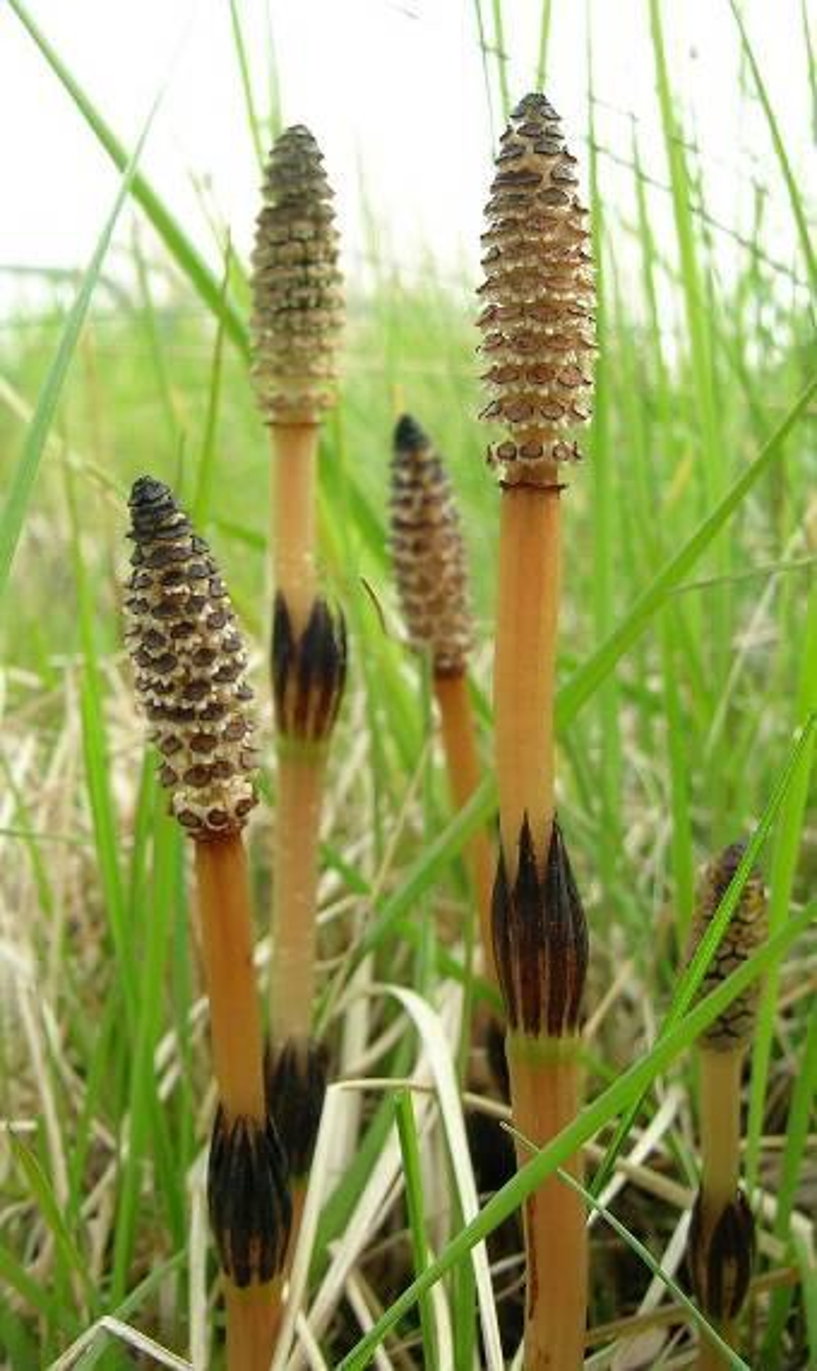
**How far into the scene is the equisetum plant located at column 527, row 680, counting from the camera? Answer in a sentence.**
I'd say 17.0 cm.

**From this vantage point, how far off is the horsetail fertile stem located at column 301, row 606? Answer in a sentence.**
I'd estimate 20.9 cm.

